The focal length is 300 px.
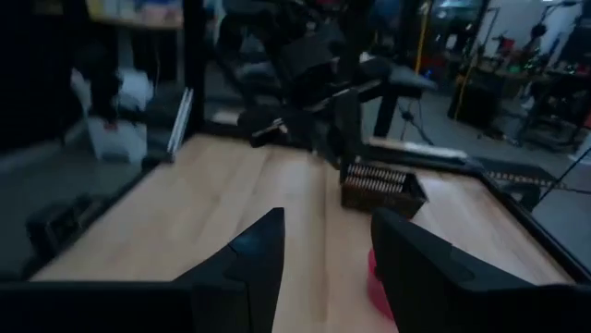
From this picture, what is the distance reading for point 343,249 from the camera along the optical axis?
17.95 inches

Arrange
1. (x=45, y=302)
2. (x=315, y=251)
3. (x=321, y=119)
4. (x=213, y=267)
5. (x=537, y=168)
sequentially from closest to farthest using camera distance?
1. (x=45, y=302)
2. (x=213, y=267)
3. (x=321, y=119)
4. (x=315, y=251)
5. (x=537, y=168)

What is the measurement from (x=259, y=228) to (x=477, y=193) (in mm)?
731

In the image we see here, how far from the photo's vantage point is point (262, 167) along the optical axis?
65.1 centimetres

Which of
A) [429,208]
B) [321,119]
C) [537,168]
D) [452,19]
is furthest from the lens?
[452,19]

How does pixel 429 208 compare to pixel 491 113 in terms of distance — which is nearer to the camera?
pixel 429 208

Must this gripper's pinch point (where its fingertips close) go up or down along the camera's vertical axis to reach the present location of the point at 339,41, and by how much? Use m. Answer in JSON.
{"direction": "up", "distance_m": 0.149}

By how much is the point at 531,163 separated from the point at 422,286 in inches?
152.26

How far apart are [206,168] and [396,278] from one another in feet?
1.88

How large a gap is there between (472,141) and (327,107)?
3714 mm

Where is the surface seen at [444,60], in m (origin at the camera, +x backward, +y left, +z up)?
(-4.644, -2.263, 1.652)

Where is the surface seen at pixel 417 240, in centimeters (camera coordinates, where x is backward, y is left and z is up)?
(-7.8, -3.1, -1.9)

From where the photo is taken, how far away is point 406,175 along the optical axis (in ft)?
1.99

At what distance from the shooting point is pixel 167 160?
612 millimetres

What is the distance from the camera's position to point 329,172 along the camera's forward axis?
67.7 centimetres

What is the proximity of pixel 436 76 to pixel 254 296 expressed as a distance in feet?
17.64

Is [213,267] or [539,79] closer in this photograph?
[213,267]

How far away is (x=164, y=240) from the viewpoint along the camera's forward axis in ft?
1.38

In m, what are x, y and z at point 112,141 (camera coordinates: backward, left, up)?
(-2.235, 1.394, 0.189)

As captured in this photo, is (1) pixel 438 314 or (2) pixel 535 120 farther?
(2) pixel 535 120

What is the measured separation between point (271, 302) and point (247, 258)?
0.90 inches

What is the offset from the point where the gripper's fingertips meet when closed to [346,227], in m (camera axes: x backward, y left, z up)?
(-0.397, -0.070, -0.082)

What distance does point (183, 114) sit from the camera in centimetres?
69.8

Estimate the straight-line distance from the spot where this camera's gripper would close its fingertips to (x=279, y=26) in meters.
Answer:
0.28

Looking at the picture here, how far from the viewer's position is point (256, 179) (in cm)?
60.4

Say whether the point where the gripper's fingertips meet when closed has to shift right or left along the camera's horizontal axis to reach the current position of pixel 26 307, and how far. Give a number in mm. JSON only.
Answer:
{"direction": "left", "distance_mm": 44}

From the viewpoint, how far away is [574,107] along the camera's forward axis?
3.61m
